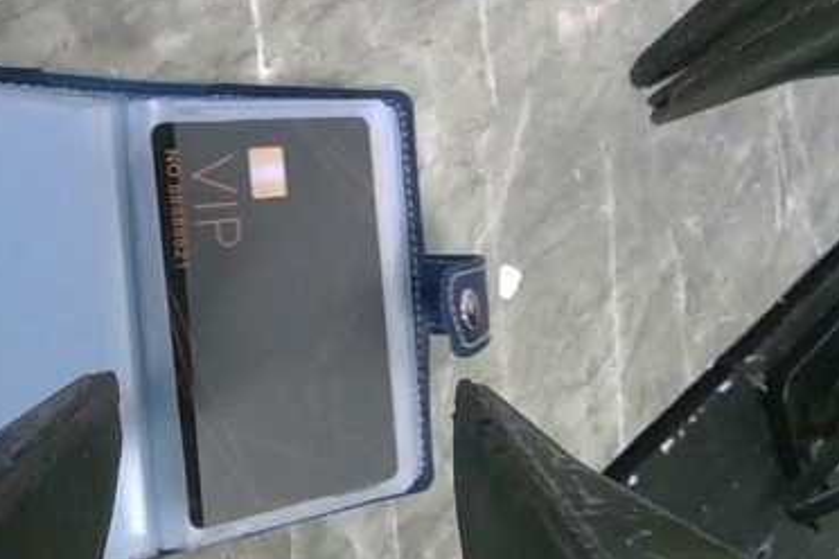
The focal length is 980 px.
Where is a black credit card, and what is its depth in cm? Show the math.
Position in the image: (265, 181)
Opposite edges: (259, 120), (297, 504)
Apparent size = sqrt((297 - 259)^2 + (504 - 120)^2) = 386 px
True size: about 8.5 cm
Depth = focal length * true size / apparent size = 980 * 8.5 / 386 = 21.6 cm
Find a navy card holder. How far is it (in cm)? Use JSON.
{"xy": [5, 231], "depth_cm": 17.6}
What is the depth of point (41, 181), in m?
0.183
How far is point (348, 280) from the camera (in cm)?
22.4
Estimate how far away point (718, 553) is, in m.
0.084
